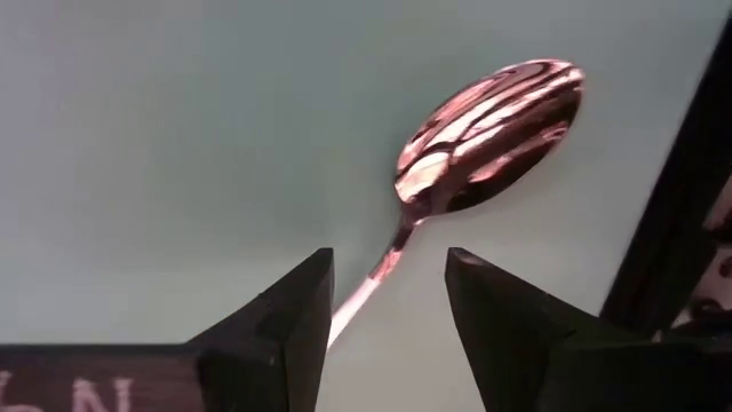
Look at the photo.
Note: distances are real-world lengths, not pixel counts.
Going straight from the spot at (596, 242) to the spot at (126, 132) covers 15.2 cm.
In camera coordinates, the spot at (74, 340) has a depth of 14.5 cm.
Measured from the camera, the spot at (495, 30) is 9.2 cm away.
